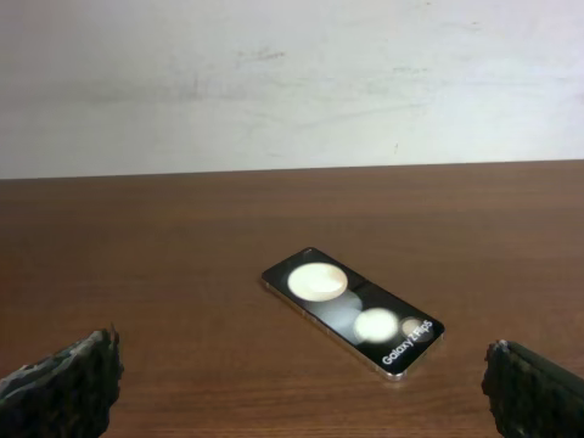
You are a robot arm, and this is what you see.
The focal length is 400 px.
The point at (394, 273) closer than the point at (286, 386)? Yes or no?
no
Can you measure the point at (582, 100) to the point at (286, 386) in mm?
585 mm
Find the distance between the point at (357, 230) and the point at (191, 403). Give it in mm.
260 mm
Tell me how far it is between the point at (394, 273) and the point at (369, 83). Give it in mm.
298 mm
Between the point at (582, 100) and the point at (357, 230), which is at greater depth?
the point at (582, 100)
